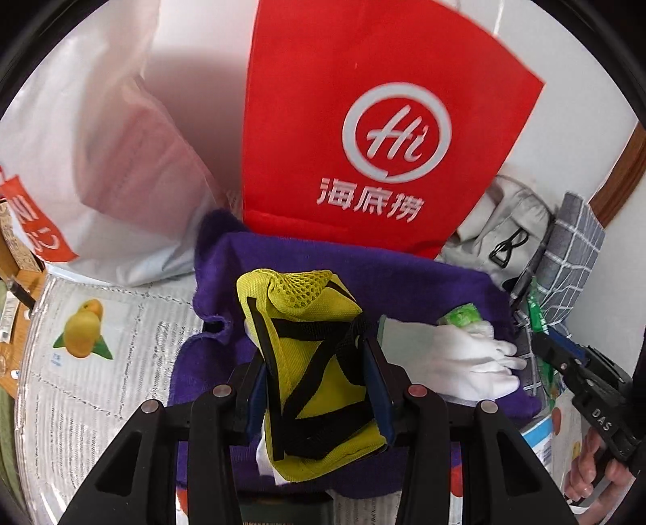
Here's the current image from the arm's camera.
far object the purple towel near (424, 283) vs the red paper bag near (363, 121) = The purple towel.
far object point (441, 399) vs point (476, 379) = Point (476, 379).
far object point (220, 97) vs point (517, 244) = Point (517, 244).
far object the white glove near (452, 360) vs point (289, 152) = The white glove near (452, 360).
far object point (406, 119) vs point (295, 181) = Point (295, 181).
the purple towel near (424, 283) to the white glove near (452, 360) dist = 3.9 inches.
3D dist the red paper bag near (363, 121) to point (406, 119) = 1.2 inches.
